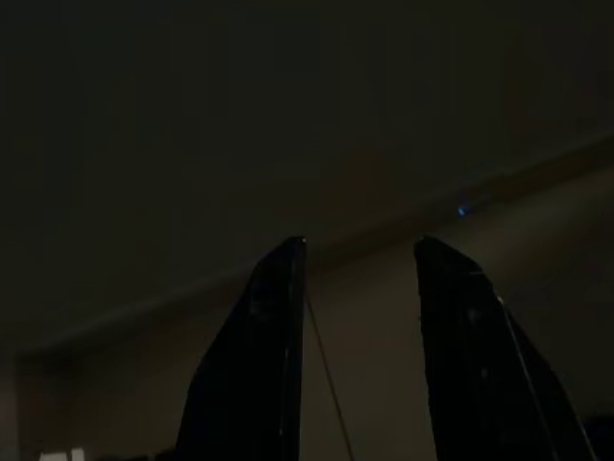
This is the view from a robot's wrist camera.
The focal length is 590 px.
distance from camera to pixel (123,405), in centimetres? 96.0
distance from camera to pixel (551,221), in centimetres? 84.8
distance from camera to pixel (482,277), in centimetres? 9.0
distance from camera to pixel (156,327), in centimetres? 96.9
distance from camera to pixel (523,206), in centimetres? 86.0
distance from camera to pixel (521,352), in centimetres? 7.6
